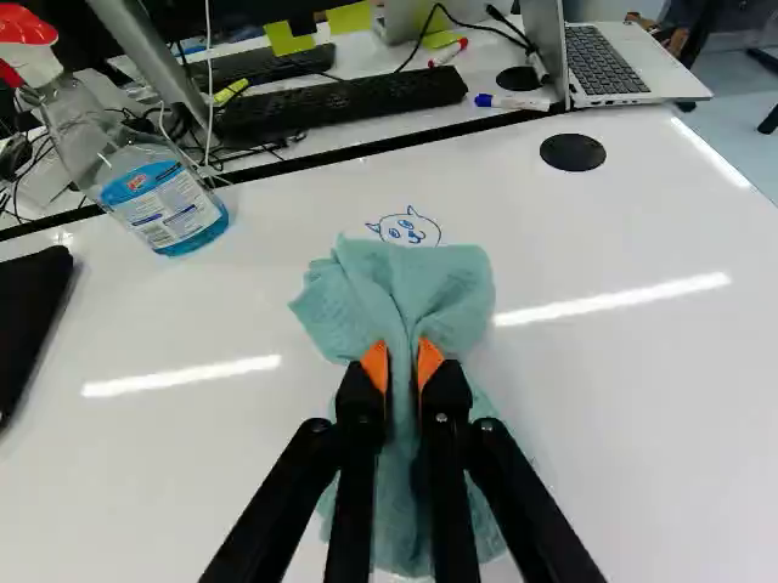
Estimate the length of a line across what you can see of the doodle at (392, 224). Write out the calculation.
Physical size ≈ 10.0 cm
Endpoints: (366, 223), (439, 226)
Size in the image = √((439 - 366)² + (226 - 223)²) = 73 px
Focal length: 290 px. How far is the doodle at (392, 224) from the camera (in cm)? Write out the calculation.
Depth = focal length · physical size / size in the image = 290 · 10.0 / 73 = 39.7 cm
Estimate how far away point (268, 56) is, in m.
0.667
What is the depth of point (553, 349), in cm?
28.9
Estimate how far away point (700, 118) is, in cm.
158.3
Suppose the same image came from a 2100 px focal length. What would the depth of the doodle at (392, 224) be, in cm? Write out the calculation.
Depth = focal length · physical size / size in the image = 2100 · 10.0 / 73 = 287.7 cm
